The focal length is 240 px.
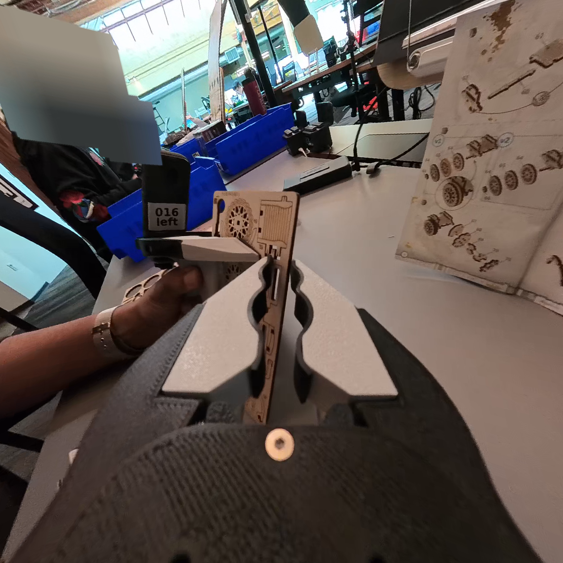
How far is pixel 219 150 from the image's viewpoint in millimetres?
729

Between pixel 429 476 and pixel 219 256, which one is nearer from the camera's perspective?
pixel 429 476

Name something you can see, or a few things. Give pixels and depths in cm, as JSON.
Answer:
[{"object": "thin laser-cut wooden sheet", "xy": [269, 219], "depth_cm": 14.9}, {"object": "grey table", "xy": [426, 350], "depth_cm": 16.9}]

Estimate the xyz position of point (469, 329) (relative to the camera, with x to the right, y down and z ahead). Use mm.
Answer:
(133, 34, 168)

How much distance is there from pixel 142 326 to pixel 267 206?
7.56 inches

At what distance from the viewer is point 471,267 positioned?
186mm

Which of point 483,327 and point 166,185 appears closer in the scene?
point 483,327

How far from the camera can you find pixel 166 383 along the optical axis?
0.066 metres

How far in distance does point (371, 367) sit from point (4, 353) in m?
0.391

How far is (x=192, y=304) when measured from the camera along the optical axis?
0.230 meters

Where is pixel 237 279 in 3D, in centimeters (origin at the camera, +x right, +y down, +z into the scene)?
(-2.0, -0.1, 11.1)

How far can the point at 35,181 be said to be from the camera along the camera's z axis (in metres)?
0.916

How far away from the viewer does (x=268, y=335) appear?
161 mm

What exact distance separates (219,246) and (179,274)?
0.184 ft

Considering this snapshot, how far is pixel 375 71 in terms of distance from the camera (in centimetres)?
173.6

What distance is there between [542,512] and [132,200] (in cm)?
81.2

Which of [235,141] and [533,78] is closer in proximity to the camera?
[533,78]

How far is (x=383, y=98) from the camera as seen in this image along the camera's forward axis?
6.967ft
